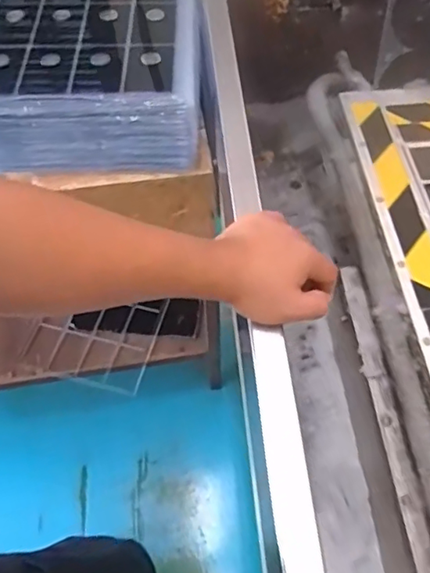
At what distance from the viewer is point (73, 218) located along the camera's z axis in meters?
0.376

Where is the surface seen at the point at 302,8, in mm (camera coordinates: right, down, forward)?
(128, -411, 799)

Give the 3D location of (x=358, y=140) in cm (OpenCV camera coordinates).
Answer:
(19.3, -19.6, 74.0)

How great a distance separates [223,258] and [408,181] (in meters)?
0.369

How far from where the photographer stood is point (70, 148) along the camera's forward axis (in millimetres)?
716

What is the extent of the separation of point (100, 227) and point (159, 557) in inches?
41.89

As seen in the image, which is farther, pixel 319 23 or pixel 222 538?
pixel 222 538

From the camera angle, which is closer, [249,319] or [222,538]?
[249,319]

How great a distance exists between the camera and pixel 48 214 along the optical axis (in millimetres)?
367

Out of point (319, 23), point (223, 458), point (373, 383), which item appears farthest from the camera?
point (223, 458)

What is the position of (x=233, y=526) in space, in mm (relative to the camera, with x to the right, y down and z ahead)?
(41, 525, 1270)

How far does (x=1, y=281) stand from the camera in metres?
0.357

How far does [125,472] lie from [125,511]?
3.18 inches

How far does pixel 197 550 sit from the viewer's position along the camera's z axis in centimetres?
125.4

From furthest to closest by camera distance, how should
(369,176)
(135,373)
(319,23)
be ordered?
1. (135,373)
2. (319,23)
3. (369,176)

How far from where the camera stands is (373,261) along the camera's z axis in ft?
2.194

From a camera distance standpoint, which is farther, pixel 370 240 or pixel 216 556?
pixel 216 556

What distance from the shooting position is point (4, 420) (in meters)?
1.348

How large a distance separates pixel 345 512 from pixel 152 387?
75.5 centimetres

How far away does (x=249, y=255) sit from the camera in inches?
17.94

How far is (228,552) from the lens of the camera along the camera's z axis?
1.249m

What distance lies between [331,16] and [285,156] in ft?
0.817

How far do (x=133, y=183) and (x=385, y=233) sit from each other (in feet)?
1.098
